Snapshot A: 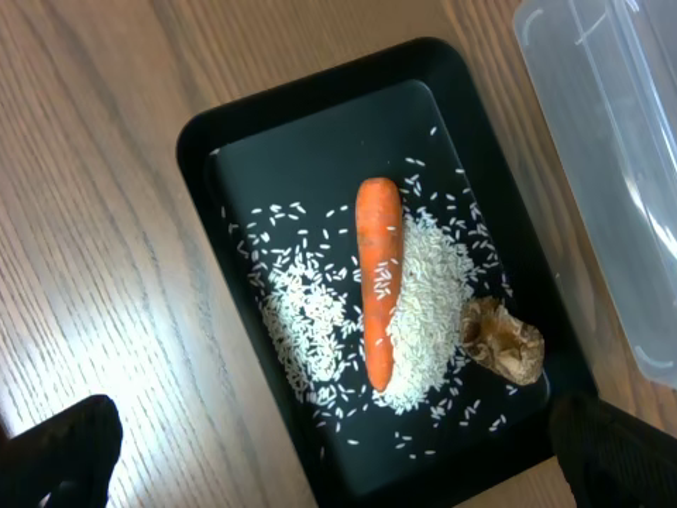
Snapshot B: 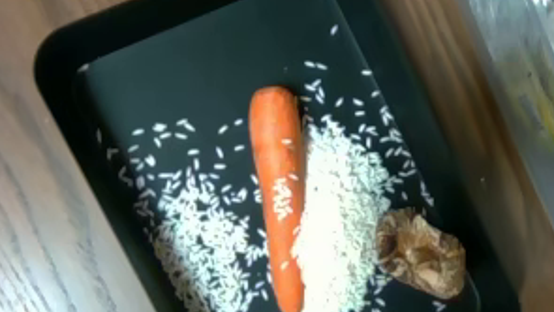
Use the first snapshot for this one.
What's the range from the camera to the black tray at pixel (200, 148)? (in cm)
28.9cm

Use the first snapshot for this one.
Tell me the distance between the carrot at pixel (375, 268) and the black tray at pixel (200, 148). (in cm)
13.4cm

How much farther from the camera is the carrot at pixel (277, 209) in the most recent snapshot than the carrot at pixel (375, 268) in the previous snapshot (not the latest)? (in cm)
7.2cm

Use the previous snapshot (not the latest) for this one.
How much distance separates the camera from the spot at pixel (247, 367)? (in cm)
29.9cm

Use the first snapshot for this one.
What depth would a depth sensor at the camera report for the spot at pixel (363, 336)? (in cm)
30.5cm

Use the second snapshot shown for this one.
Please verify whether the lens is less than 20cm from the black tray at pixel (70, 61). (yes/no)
no

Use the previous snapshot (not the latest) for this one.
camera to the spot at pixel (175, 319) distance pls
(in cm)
29.4cm

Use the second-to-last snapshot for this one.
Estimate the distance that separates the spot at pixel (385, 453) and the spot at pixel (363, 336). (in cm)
8.0cm

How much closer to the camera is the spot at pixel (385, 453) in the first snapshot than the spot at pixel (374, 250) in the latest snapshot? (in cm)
7.1cm

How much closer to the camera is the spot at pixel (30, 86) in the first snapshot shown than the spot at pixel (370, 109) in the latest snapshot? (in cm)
9.9cm

